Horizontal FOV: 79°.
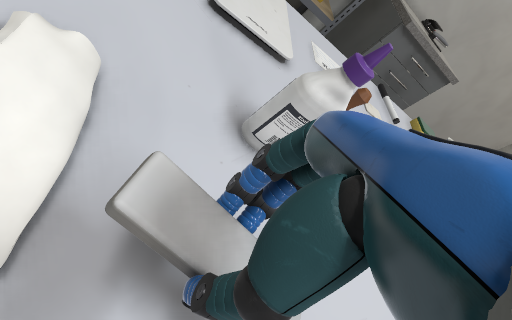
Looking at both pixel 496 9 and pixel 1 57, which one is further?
pixel 496 9

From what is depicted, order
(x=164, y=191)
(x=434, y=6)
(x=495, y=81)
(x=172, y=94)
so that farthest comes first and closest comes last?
(x=495, y=81)
(x=434, y=6)
(x=172, y=94)
(x=164, y=191)

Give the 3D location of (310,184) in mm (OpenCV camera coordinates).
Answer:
(16, 7, 94)

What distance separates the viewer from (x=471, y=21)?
87.90 inches

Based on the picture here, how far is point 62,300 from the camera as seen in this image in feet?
0.581

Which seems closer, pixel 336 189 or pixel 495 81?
pixel 336 189

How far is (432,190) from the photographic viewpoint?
0.064 meters

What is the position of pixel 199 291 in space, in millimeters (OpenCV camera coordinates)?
(-24, 56, 131)

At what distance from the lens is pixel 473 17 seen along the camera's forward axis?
2209 mm

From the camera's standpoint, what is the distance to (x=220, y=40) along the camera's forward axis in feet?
1.411

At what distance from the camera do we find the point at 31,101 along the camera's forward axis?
0.640 feet

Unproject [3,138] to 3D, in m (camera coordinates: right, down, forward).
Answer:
(-0.146, -0.012, 0.179)

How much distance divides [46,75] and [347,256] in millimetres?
220

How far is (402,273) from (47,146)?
209 millimetres

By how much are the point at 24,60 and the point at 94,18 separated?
12.0 centimetres

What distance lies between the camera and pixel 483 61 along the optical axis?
2505 millimetres

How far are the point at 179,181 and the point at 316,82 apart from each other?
188 millimetres

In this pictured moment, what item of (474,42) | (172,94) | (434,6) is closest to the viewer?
(172,94)

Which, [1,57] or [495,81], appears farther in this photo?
[495,81]

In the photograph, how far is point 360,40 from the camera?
6.107 ft

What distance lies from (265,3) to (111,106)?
40.9 cm

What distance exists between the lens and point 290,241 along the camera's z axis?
0.088 m

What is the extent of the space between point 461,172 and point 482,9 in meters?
2.807
